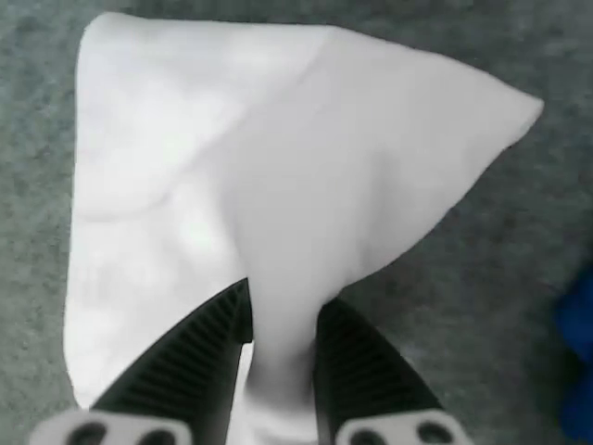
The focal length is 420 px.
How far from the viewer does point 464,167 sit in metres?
0.153

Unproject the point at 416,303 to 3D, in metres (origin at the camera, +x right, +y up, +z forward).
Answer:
(0.047, -0.034, 0.176)

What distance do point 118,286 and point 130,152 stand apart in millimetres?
55

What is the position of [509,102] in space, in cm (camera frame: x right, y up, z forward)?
(7.4, 4.4, 15.3)

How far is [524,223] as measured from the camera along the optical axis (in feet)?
0.542

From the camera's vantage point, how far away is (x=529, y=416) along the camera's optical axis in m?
0.177

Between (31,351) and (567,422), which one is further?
(31,351)

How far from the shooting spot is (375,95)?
14.9 centimetres

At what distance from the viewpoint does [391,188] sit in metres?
0.151

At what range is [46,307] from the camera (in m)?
0.203

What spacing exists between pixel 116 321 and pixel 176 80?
0.100 metres

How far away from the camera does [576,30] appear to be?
0.152 m

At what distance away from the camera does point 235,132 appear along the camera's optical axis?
0.157 m

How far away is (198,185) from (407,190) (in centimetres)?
7.9

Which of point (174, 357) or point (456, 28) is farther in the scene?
point (456, 28)

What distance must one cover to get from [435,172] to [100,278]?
0.140 metres

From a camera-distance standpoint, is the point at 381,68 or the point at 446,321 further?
the point at 446,321
